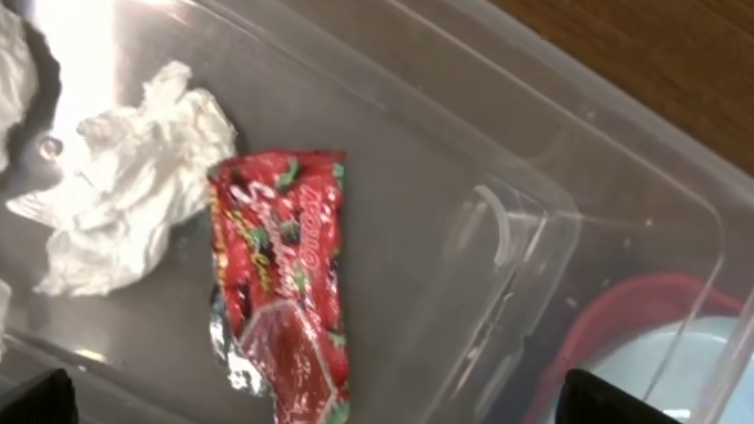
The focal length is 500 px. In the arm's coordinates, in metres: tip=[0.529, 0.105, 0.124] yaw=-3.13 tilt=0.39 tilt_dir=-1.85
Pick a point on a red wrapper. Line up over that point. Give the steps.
Red wrapper: at (277, 189)
Where the gripper would land: (286, 279)
Offset right in the image ≈ -0.004 m
Offset up in the image ≈ 0.037 m
Image right, in the arm's axes = (cos(yaw), sin(yaw)) = (cos(-3.13), sin(-3.13)) = (-1.000, -0.012)
Image up, in the arm's axes = (-sin(yaw), cos(yaw)) = (0.012, -1.000)
Move = offset right × image right + offset up × image up = -0.004 × (-1.000, -0.012) + 0.037 × (0.012, -1.000) = (0.004, -0.037) m
Target = tip + move = (0.529, 0.105) + (0.004, -0.037) = (0.533, 0.068) m
Distance to move = √(0.004² + (-0.037)²) = 0.037 m
Lined up before moving (within 0.02 m)? 0.037 ≥ 0.02, so no
